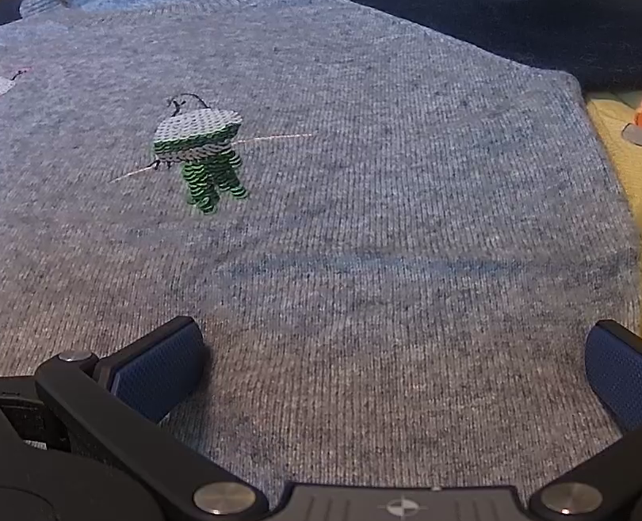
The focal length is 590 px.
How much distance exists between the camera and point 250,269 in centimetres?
16.4

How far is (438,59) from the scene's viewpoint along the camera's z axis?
240 millimetres

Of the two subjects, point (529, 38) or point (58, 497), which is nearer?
point (58, 497)

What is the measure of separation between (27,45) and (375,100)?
0.716 ft

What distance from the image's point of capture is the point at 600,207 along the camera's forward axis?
16.8cm

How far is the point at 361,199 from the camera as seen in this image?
181 mm

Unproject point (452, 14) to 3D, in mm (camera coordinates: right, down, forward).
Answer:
(65, -123, 273)

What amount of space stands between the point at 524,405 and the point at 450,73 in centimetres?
15.2

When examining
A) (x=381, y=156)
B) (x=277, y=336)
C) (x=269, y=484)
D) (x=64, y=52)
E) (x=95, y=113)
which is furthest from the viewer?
(x=64, y=52)

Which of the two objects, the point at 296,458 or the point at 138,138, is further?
the point at 138,138

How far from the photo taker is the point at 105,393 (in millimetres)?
84

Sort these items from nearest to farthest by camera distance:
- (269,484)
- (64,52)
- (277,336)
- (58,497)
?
(58,497), (269,484), (277,336), (64,52)

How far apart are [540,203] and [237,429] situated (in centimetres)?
11.2

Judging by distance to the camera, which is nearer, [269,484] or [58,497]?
[58,497]

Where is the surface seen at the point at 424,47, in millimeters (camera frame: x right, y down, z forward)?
(45, -96, 250)

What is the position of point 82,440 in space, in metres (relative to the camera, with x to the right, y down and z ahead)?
(-0.035, 0.027, 0.078)

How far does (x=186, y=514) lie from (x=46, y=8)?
373mm

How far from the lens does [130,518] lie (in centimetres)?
5.7

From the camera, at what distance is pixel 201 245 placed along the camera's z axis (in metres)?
0.172

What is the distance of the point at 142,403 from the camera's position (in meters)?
0.104

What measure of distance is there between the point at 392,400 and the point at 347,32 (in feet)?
0.638

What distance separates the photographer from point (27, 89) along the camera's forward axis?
255mm

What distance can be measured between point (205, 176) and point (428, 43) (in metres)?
0.125
